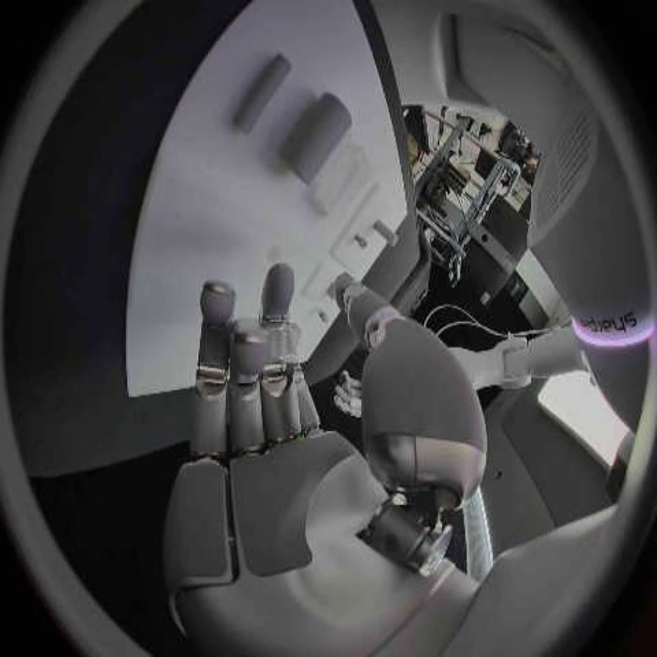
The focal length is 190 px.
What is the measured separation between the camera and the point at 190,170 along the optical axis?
91 mm

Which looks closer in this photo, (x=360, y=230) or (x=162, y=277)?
(x=162, y=277)

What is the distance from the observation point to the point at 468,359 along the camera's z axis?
1.275 feet

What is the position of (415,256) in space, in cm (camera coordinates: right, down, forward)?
(34.5, -21.0, 62.2)

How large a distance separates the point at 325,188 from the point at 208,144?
0.408 feet

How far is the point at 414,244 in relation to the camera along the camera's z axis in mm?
521

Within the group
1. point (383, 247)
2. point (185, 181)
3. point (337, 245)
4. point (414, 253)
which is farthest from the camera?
point (414, 253)

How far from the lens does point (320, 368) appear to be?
64.2 centimetres

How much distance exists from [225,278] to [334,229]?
0.150 m

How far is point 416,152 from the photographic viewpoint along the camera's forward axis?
103.7 centimetres

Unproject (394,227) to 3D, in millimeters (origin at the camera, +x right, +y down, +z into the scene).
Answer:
(153, -169, 356)

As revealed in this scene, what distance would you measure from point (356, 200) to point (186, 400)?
1.148 ft

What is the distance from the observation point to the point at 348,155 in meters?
0.168

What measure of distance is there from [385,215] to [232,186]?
266 millimetres

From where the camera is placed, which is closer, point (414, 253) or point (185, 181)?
point (185, 181)

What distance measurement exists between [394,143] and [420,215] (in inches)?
39.06

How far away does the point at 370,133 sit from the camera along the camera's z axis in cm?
16.5

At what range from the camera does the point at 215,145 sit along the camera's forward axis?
0.093m

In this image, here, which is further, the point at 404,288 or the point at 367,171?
the point at 404,288

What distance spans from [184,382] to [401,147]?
41.5 cm

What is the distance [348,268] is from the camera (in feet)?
1.077

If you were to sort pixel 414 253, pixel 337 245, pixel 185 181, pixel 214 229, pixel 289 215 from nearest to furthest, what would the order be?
pixel 185 181 < pixel 214 229 < pixel 289 215 < pixel 337 245 < pixel 414 253

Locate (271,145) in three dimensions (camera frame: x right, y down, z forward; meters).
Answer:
(-0.042, -0.118, 0.119)
